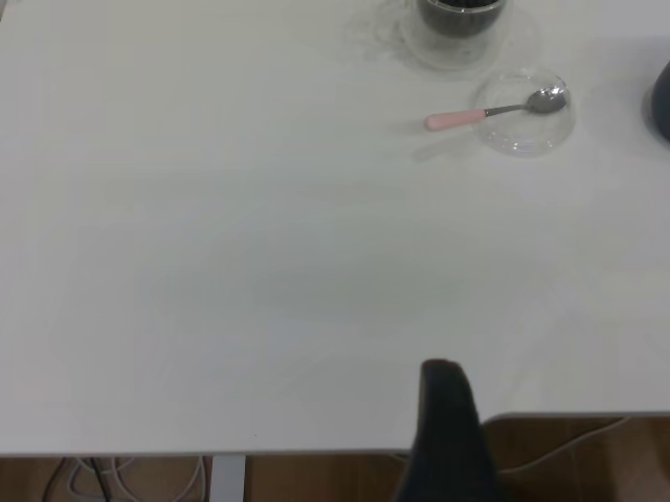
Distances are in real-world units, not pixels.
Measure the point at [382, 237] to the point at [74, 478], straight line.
about 901 millimetres
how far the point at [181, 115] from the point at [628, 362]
about 420 millimetres
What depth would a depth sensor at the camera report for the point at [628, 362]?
about 480 millimetres
